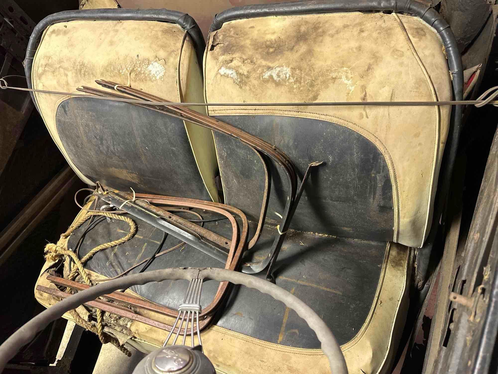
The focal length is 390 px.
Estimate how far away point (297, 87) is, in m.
0.741
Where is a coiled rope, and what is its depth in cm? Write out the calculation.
Pixel: (80, 269)
Endpoints: (87, 212), (102, 343)
Apparent span = √((102 - 87)² + (343 - 212)²) = 132 px
Actual span ≈ 34.0 cm
Depth = focal length × actual span / apparent span = 390 × 34.0 / 132 = 100.5 cm
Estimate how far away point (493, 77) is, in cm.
68.0
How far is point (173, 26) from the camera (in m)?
0.842
